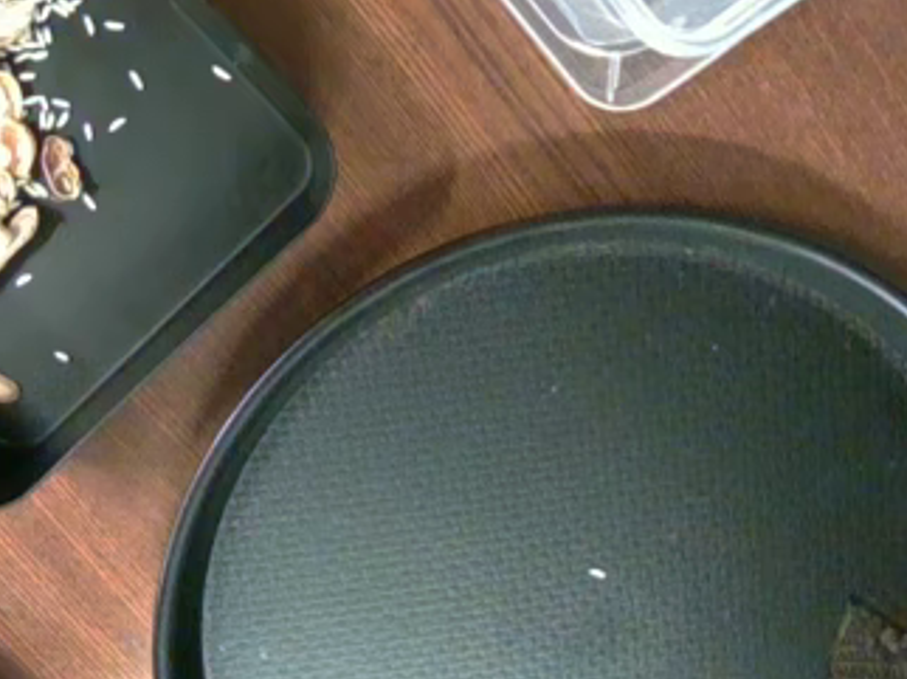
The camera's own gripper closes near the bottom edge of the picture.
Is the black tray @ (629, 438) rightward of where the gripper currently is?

Yes.

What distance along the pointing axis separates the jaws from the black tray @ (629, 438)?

0.238 m.

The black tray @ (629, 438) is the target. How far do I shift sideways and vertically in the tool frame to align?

Right 0.093 m, then down 0.129 m.

